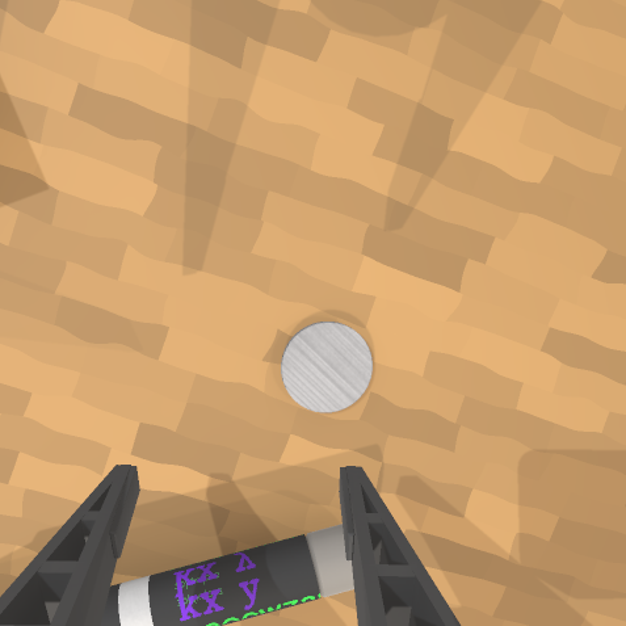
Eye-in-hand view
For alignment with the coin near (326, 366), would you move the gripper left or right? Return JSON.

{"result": "right"}

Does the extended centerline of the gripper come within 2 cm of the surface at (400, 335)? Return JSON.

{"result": false}

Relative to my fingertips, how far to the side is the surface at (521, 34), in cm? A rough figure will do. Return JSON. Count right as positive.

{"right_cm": 7}

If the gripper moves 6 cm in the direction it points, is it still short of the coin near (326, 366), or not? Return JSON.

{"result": false}

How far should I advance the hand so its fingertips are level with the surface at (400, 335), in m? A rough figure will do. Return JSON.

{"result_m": 0.04}

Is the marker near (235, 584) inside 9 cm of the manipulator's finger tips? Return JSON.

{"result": true}

